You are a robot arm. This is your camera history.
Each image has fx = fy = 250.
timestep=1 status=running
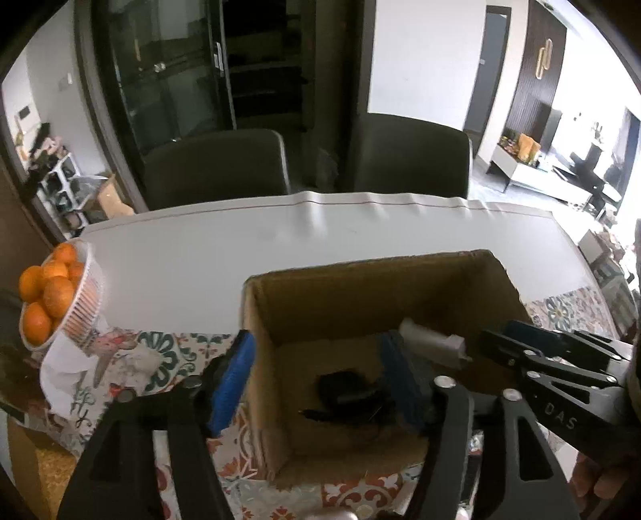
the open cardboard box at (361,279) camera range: 20.0 cm.
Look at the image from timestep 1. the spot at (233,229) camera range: 43.7 cm.
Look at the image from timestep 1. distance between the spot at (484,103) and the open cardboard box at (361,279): 363.9 cm.
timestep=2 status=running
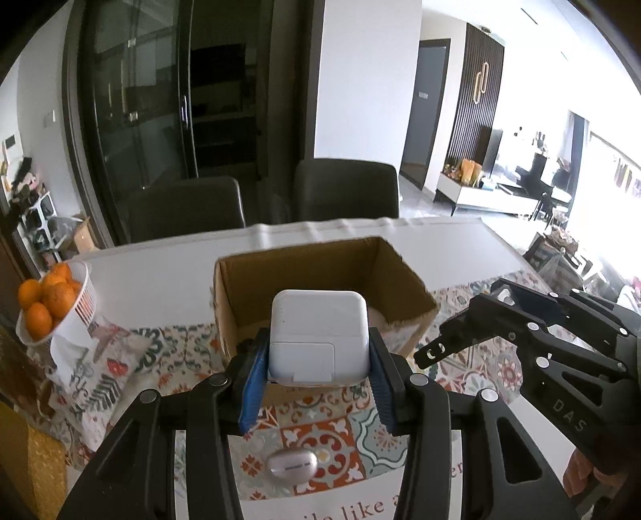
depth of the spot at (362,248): 35.6 cm.
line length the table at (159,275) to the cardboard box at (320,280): 37.6 cm.
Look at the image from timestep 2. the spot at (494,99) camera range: 180.1 cm.
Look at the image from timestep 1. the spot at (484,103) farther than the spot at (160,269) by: 172.0 cm.
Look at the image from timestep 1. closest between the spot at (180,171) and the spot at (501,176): The spot at (180,171).
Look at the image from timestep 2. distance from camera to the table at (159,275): 47.7 cm.
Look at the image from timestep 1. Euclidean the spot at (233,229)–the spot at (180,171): 23.8 cm.
